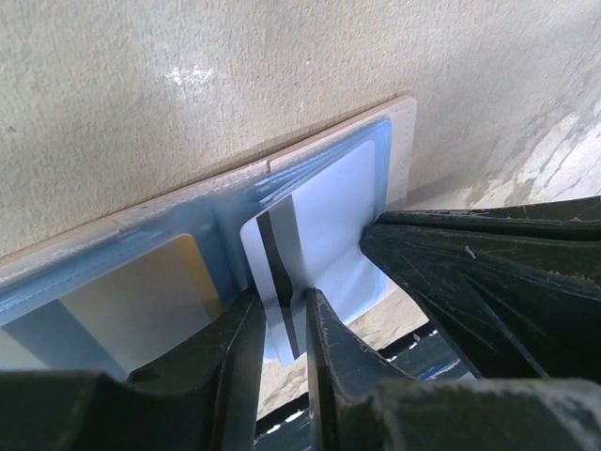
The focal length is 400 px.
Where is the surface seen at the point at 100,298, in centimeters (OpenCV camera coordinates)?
(-5.8, 2.1, 11.6)

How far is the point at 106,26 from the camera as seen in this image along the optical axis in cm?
8.0

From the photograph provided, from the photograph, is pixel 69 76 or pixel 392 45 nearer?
pixel 69 76

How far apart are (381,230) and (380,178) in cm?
1.9

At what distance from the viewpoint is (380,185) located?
5.95 inches

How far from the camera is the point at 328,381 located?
0.227 feet

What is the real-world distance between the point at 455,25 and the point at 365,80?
37mm

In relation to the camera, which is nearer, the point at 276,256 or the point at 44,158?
the point at 44,158

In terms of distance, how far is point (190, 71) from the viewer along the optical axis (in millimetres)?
94

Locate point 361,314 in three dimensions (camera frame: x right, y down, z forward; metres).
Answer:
(0.031, 0.045, 0.203)

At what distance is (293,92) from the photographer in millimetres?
111

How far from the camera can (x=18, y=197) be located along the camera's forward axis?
0.295 feet

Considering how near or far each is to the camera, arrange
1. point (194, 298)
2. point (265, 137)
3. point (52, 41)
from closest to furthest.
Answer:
point (52, 41), point (265, 137), point (194, 298)

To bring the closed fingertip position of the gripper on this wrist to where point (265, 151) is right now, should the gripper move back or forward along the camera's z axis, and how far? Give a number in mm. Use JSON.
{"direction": "back", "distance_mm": 30}

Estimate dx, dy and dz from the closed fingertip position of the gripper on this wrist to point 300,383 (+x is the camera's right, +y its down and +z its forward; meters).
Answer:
(0.006, 0.062, 0.074)

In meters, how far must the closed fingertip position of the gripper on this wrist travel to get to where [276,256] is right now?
0.017

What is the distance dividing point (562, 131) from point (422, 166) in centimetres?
10.6

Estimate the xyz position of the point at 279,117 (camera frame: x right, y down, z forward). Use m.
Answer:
(-0.006, -0.030, 0.114)

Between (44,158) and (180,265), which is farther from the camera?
(180,265)

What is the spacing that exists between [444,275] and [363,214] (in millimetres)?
38

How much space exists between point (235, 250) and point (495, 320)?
0.285ft

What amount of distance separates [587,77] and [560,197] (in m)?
0.098

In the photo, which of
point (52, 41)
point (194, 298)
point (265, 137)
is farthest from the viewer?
point (194, 298)

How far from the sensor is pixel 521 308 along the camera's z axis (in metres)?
0.122

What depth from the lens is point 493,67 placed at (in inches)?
5.90

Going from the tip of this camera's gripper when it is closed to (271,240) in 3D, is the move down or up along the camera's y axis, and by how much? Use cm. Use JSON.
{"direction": "up", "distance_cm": 2.1}

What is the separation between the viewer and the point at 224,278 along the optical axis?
0.451 feet
